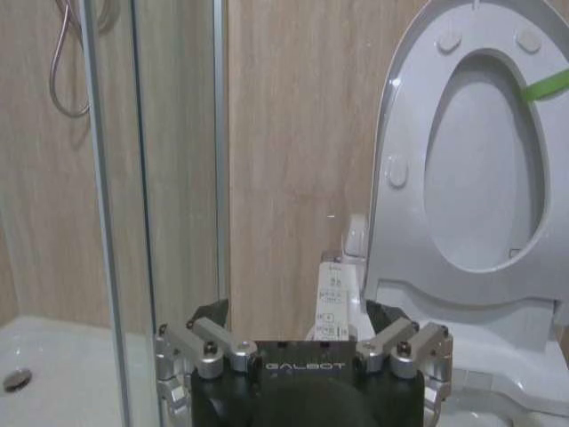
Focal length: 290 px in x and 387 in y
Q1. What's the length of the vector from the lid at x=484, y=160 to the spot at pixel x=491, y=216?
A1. Straight line: 85 millimeters.

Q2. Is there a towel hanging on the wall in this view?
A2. No, there's no towel on the wall.

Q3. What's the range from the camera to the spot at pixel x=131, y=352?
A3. Somewhere near 588 millimeters.

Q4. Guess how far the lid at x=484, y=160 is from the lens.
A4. It's about 566 millimeters away.

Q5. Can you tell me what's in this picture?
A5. A robot's gripper is in a bathroom, in front of a white toilet with its seat raised and beside a glass-walled shower.

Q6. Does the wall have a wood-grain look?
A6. Yes, it does.

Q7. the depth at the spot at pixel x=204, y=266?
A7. It's 908 millimeters away.

